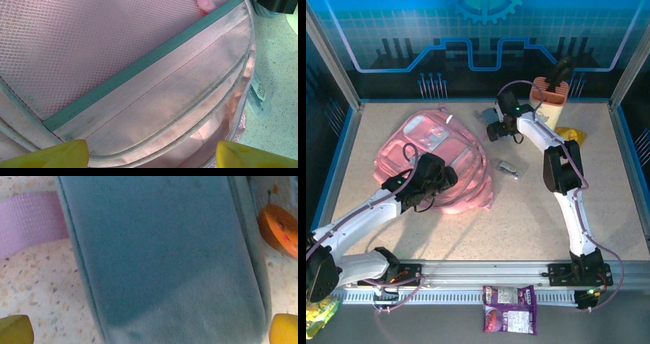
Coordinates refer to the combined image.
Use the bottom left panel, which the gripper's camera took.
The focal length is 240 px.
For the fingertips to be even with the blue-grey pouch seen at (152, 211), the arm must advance 3 centimeters.
